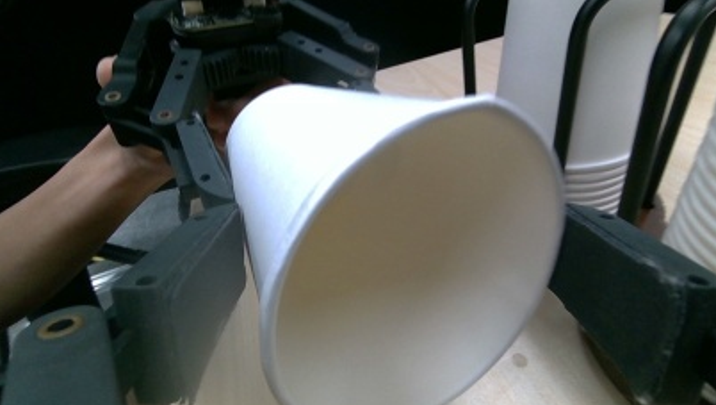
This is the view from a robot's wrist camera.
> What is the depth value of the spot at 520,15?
164mm
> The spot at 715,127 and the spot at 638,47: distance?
58mm
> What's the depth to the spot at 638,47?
149mm
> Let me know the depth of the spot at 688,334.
69mm
